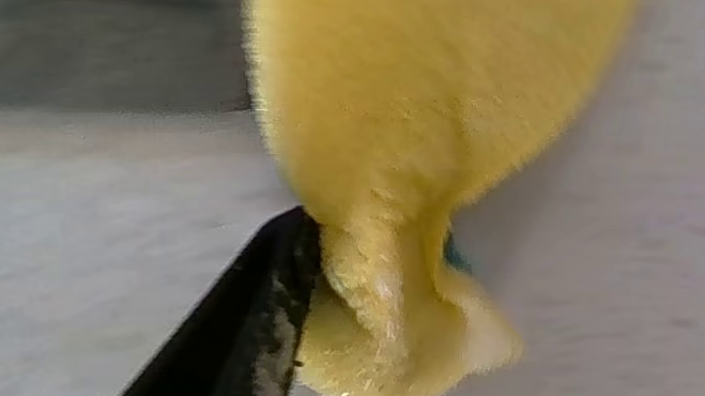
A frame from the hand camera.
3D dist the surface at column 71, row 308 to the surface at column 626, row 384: 11.8 centimeters
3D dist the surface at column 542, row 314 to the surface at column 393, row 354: 5.6 centimeters
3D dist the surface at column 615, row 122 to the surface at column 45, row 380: 11.4 centimeters
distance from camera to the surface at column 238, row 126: 12.3 centimeters
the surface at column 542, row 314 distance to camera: 14.1 centimeters
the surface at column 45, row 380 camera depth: 12.4 centimeters
